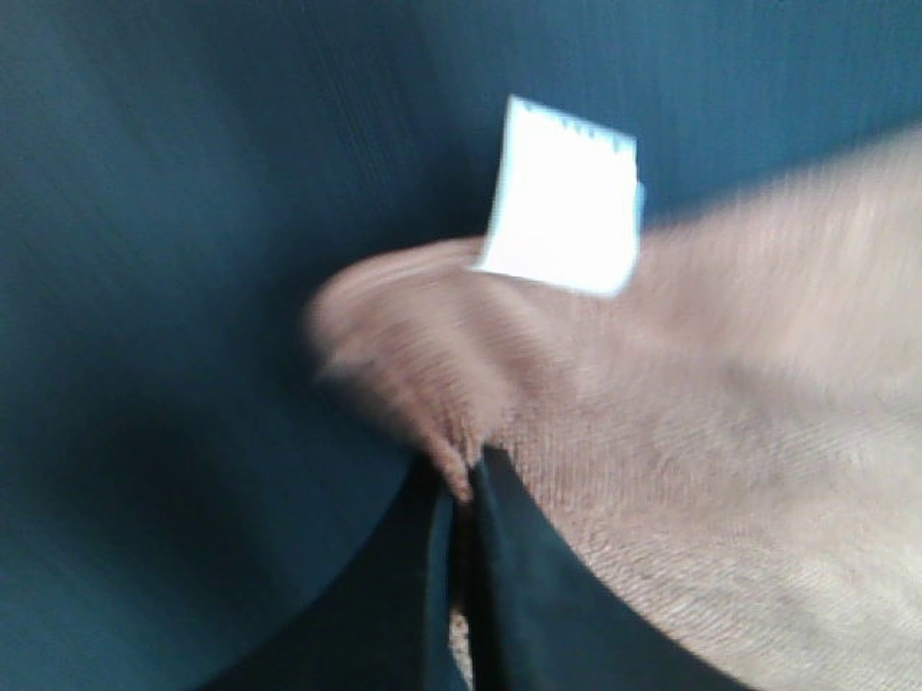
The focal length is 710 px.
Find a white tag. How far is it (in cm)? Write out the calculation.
Position in the image: (568, 202)
Edges: (551, 282), (584, 121)
Apparent size = √((584 − 551)² + (282 − 121)²) = 164 px
Actual size ≈ 3.3 cm
Distance from the camera = focal length × actual size / apparent size = 710 × 3.3 / 164 = 14.3 cm
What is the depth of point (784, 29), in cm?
15.1
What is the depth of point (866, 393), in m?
0.164
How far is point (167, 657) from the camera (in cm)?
14.5
